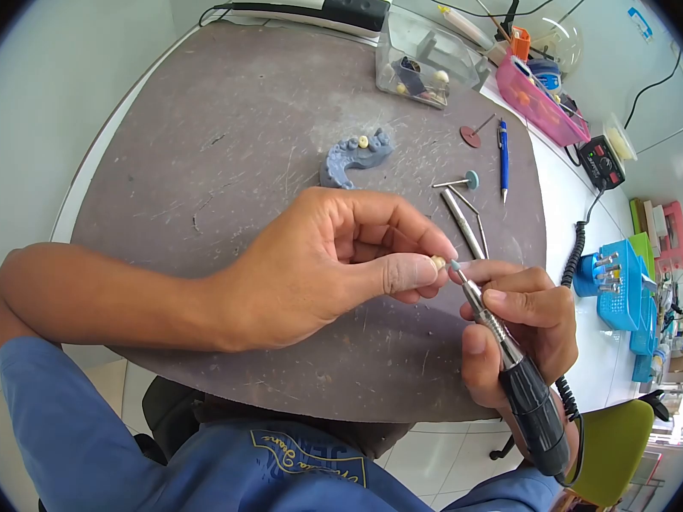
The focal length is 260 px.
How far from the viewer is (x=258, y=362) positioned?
165 millimetres

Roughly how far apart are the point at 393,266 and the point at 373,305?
0.068 meters

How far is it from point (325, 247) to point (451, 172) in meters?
0.168

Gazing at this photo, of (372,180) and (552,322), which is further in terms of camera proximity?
(372,180)

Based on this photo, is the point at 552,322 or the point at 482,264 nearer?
the point at 552,322

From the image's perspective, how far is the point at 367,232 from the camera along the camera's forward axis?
6.17 inches

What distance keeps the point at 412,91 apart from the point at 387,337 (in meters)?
0.237

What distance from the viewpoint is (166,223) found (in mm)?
166

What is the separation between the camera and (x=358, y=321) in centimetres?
18.5

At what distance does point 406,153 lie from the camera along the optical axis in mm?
221

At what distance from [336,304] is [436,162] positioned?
0.181 metres

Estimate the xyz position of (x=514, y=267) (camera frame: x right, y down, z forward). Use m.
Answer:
(0.102, 0.006, 0.131)

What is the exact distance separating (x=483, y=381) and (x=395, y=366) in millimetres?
86

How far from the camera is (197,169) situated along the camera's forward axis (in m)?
0.179

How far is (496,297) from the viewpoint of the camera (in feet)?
0.366

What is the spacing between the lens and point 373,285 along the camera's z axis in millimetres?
125

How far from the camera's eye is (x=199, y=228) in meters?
0.170

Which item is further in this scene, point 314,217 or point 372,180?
point 372,180

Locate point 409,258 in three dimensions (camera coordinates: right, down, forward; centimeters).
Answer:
(3.5, 0.1, 13.3)

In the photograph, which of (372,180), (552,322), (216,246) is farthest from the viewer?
(372,180)

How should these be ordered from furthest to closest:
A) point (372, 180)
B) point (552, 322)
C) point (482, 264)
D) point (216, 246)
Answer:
point (372, 180) > point (216, 246) > point (482, 264) > point (552, 322)

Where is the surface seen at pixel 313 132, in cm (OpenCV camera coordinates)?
(-2.4, -10.5, 20.5)

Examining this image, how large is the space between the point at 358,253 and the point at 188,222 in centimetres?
12.6
